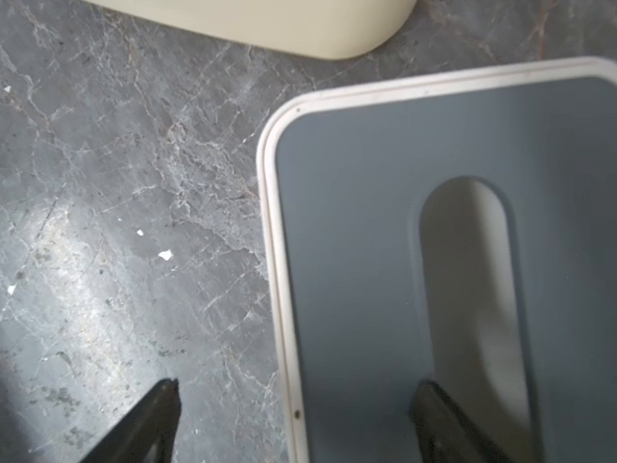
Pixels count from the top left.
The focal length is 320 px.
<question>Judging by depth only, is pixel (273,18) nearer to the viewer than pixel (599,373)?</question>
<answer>No.</answer>
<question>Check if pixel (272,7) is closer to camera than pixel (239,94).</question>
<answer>Yes.</answer>
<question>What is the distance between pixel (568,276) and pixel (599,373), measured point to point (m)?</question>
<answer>Approx. 0.027 m.</answer>
